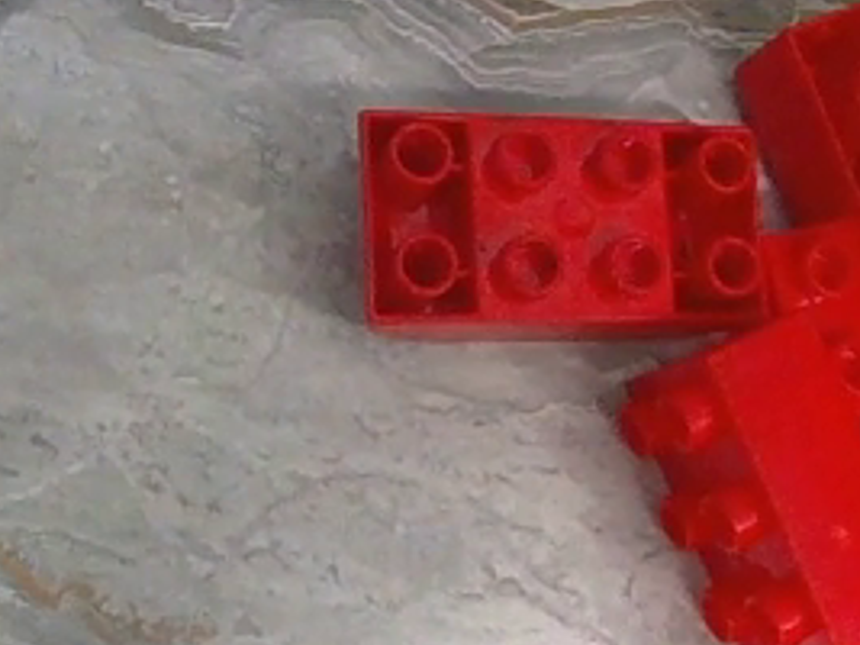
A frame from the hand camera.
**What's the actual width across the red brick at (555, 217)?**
0.03 meters.

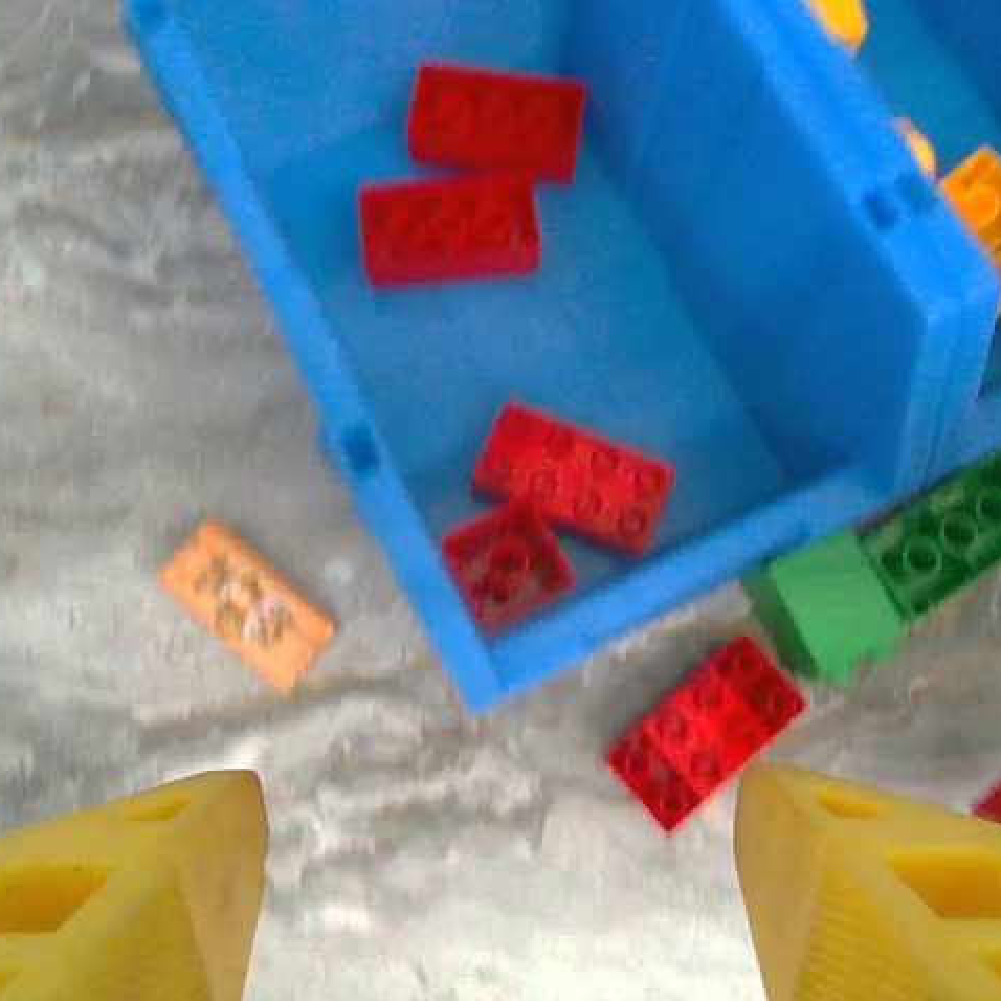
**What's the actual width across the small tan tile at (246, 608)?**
0.03 meters.

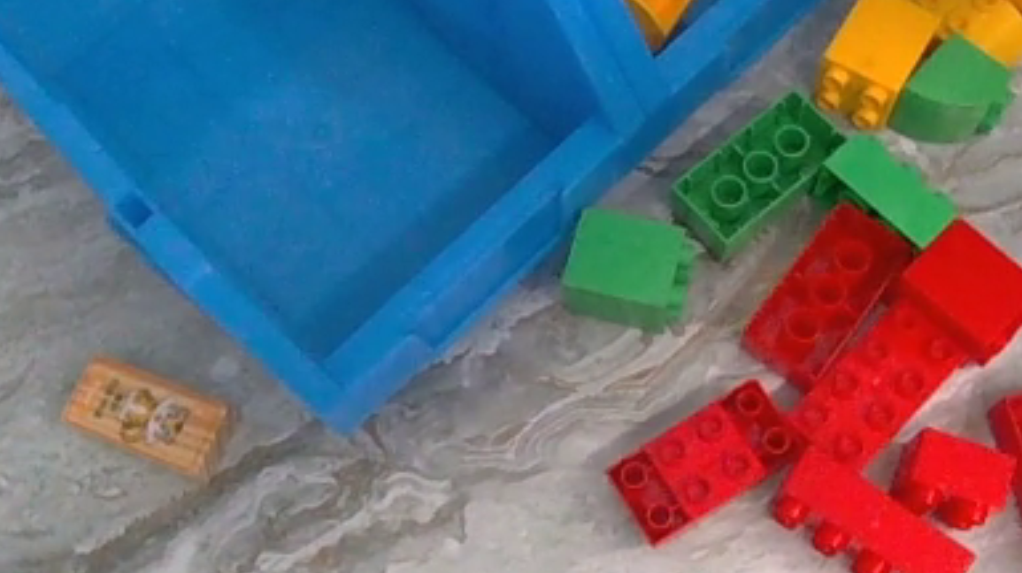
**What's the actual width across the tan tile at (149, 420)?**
0.03 meters.

